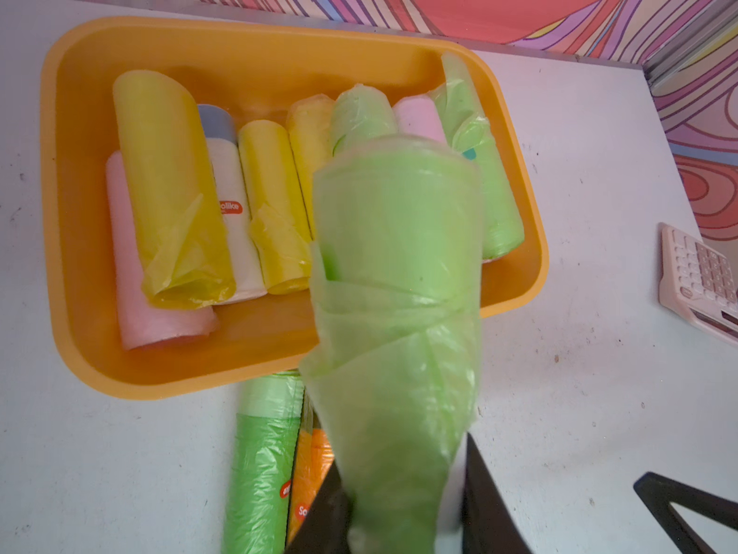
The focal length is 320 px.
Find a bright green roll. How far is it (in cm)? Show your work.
Location: (363, 120)
Edges: (331, 125), (389, 104)
Size in the image = √((389 − 331)² + (125 − 104)²) = 62 px
True size ≈ 4.6 cm
Distance = focal length × true size ÷ size in the image = 320 × 4.6 ÷ 62 = 23.7 cm
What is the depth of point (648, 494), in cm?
17.4
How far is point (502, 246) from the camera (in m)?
0.26
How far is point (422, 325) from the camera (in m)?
0.07
